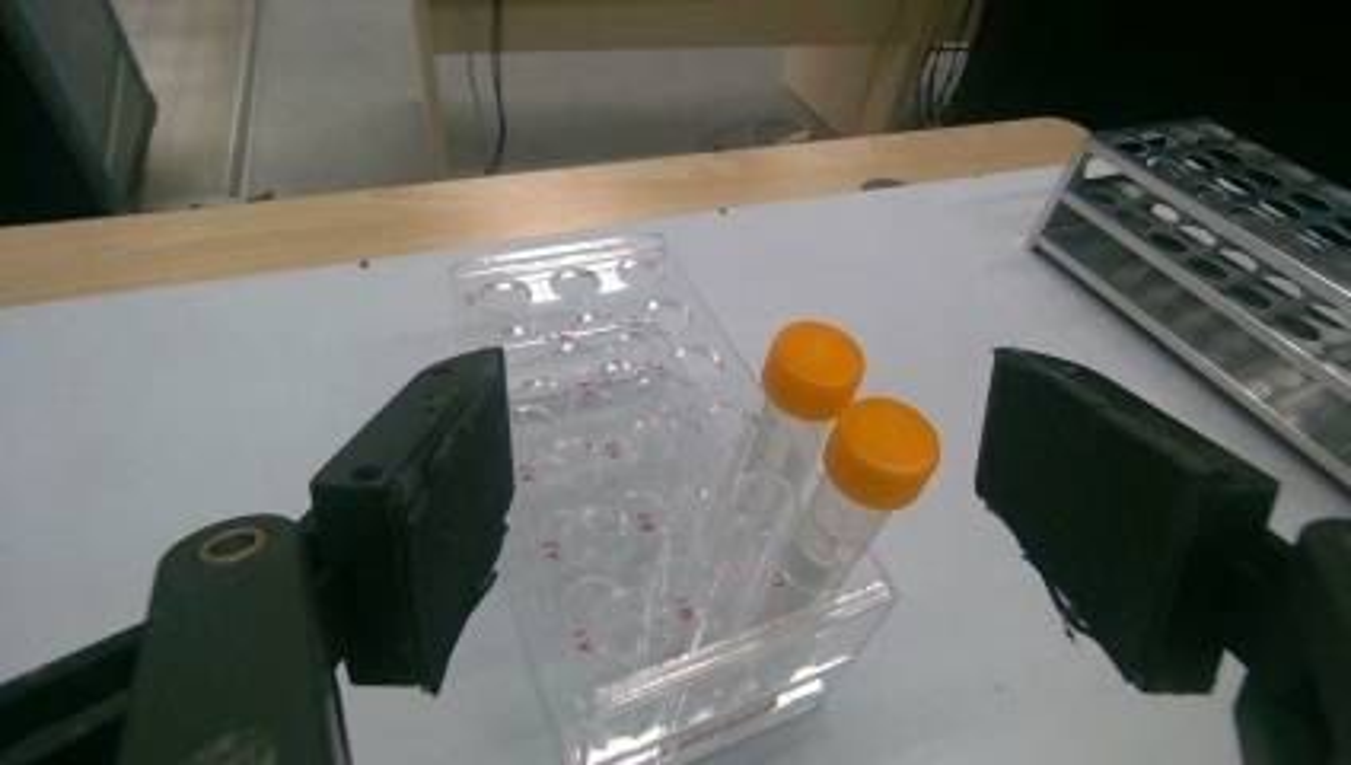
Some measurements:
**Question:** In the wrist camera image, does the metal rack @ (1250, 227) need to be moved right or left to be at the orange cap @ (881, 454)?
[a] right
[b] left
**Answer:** b

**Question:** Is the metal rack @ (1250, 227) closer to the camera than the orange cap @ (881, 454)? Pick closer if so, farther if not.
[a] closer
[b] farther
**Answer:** b

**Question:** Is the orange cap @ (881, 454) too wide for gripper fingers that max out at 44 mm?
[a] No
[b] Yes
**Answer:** a

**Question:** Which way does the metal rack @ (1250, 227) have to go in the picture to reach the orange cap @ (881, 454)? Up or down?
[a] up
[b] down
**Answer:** b

